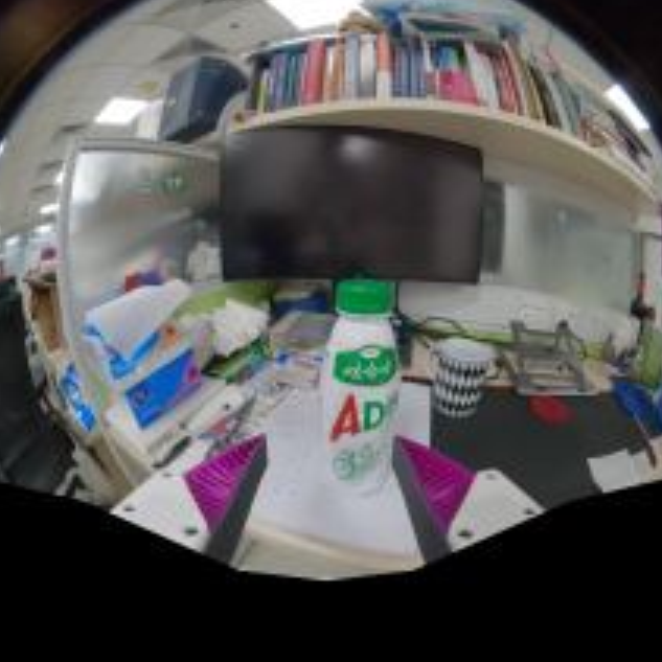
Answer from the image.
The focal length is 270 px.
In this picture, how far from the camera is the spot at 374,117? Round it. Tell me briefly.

The estimated depth of the spot at 374,117 from the camera is 37 cm.

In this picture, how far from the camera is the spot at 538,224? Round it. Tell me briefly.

The estimated depth of the spot at 538,224 from the camera is 50 cm.

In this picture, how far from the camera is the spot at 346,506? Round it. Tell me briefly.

The estimated depth of the spot at 346,506 from the camera is 23 cm.

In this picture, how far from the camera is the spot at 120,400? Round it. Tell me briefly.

The estimated depth of the spot at 120,400 from the camera is 28 cm.

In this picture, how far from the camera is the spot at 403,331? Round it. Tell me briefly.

The estimated depth of the spot at 403,331 from the camera is 57 cm.

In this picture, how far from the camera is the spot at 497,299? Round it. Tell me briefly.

The estimated depth of the spot at 497,299 from the camera is 57 cm.

